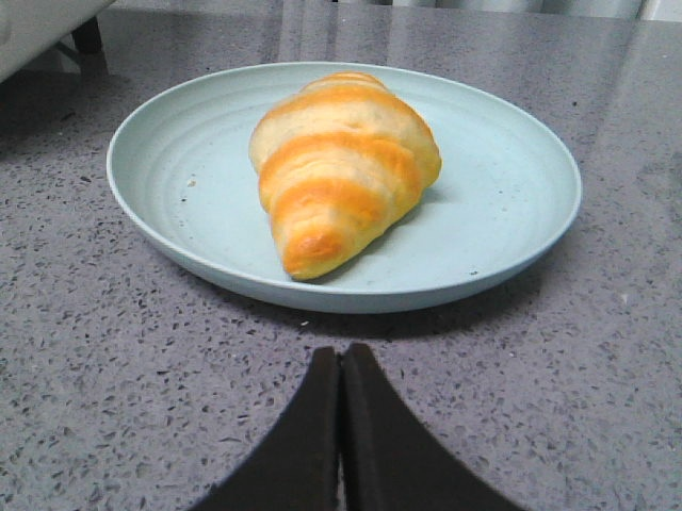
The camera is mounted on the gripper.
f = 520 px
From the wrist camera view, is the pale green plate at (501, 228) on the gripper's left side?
no
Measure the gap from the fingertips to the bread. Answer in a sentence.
The bread lies roughly 9.8 cm from the fingertips.
